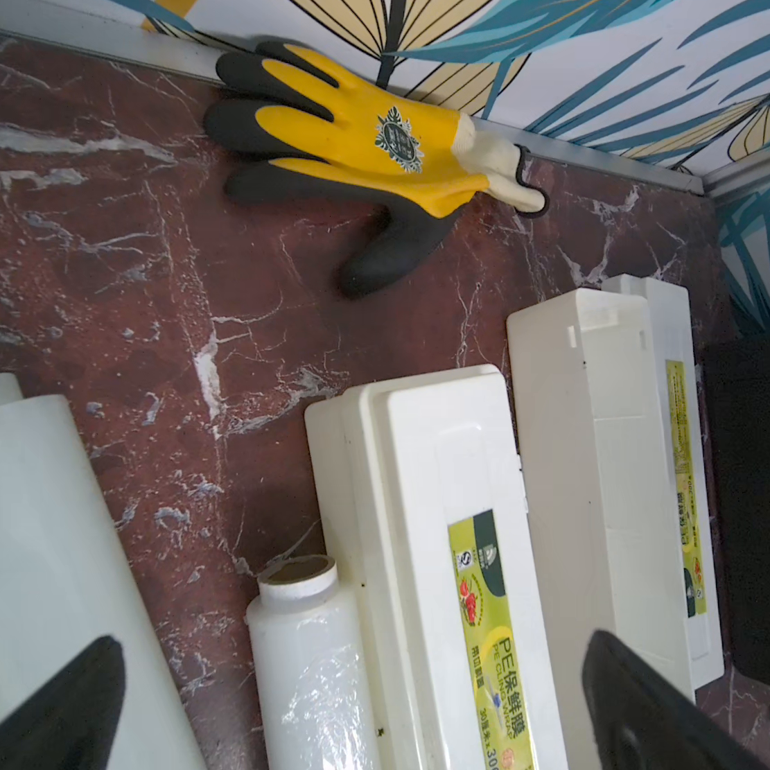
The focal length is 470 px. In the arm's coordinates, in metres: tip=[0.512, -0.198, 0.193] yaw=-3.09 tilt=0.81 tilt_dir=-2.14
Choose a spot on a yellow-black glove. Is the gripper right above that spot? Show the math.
Yellow-black glove: at (360, 143)
Going straight down, the gripper lands at: (178, 545)
Offset right in the picture ≈ 0.091 m
Offset up in the picture ≈ 0.225 m
Picture right, in the arm's axes = (cos(yaw), sin(yaw)) = (cos(-3.09), sin(-3.09)) = (-0.999, -0.052)
Picture up, in the arm's axes = (-sin(yaw), cos(yaw)) = (0.052, -0.999)
Move = offset right · picture right + offset up · picture up = 0.091 · (-0.999, -0.052) + 0.225 · (0.052, -0.999) = (-0.079, -0.230) m
Target = tip + move = (0.512, -0.198) + (-0.079, -0.230) = (0.433, -0.428) m
Distance to move = √((-0.079)² + (-0.230)²) = 0.243 m
Lined up (within 0.02 m)? 0.243 ≥ 0.02, so no
